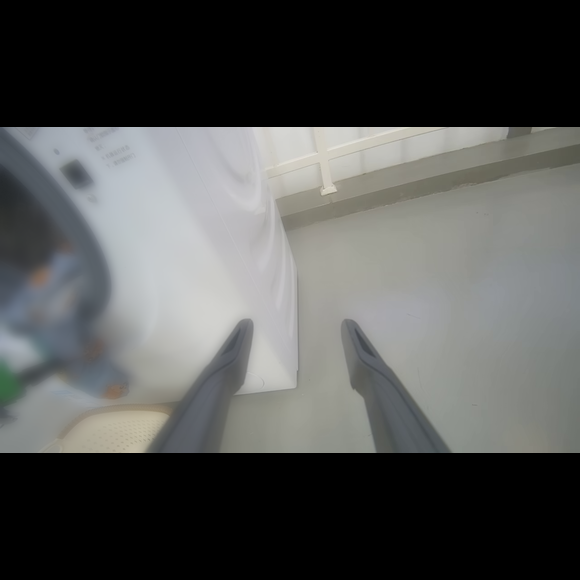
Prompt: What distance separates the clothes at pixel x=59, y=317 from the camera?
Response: approximately 292 mm

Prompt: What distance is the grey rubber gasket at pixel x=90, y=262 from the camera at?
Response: approximately 269 mm

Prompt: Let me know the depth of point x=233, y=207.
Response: approximately 304 mm

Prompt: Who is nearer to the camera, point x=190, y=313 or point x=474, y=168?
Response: point x=190, y=313

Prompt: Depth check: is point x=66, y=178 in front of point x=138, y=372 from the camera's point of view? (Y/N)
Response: Y

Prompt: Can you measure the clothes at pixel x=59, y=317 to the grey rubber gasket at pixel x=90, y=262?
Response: approximately 102 mm

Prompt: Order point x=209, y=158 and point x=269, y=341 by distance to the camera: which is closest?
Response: point x=209, y=158

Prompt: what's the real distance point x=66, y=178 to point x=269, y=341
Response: approximately 303 mm

